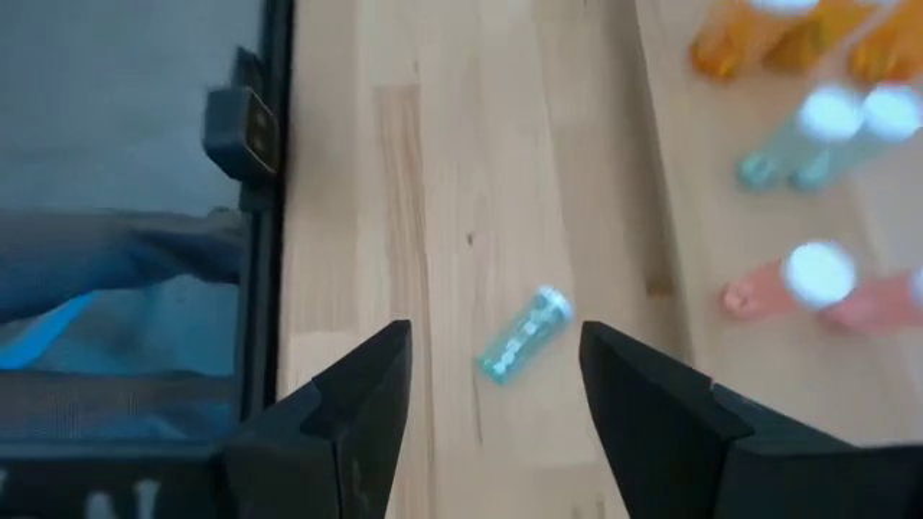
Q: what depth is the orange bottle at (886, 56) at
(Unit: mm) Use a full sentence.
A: The orange bottle at (886, 56) appears at a camera distance of 279 mm.
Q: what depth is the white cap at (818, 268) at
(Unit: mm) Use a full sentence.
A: The white cap at (818, 268) appears at a camera distance of 198 mm.
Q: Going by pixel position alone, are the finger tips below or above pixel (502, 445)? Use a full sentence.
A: In the picture, the finger tips are above pixel (502, 445).
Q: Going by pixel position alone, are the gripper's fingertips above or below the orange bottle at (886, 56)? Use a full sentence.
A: In the picture, the gripper's fingertips are below the orange bottle at (886, 56).
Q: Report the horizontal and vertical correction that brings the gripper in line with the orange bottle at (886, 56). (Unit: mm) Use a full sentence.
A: The gripper is lined up with the orange bottle at (886, 56) once it moves 246 mm right and 72 mm up.
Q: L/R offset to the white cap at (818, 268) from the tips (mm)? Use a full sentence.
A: The arm's lateral step to align the jaws with the white cap at (818, 268) is 143 mm right.
